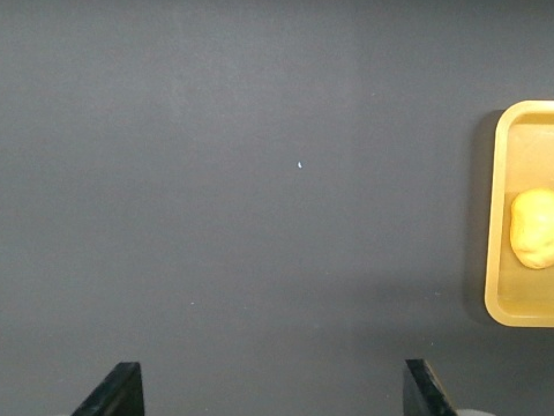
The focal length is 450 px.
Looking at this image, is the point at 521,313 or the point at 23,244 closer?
the point at 521,313

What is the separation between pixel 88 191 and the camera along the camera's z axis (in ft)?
1.88

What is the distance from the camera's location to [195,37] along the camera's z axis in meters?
0.54

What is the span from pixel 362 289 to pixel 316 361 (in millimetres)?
111

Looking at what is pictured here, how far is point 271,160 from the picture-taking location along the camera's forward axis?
0.55 meters

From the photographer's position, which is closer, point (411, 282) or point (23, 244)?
point (411, 282)

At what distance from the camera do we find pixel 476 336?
1.792 feet

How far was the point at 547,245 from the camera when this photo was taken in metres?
0.48

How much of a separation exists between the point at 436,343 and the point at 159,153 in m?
0.42

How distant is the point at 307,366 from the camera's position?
22.39 inches

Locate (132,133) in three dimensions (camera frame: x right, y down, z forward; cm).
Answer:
(-17.7, -9.1, 56.0)

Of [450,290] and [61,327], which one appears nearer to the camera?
[450,290]

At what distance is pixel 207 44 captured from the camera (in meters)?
0.54

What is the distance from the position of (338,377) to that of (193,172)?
1.044ft

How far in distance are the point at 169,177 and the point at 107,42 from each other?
17.6cm

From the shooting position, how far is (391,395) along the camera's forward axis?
56.3 centimetres

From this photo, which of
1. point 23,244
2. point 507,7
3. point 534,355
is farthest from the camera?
point 23,244

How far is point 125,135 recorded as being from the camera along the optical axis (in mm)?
561

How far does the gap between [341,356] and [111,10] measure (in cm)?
50.9

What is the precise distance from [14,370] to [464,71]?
68.9cm

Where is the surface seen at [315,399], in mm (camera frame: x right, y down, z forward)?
(50, 249, 572)

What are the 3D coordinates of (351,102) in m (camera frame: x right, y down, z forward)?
(0.089, -0.126, 0.534)

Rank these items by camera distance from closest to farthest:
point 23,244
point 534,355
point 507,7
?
1. point 507,7
2. point 534,355
3. point 23,244
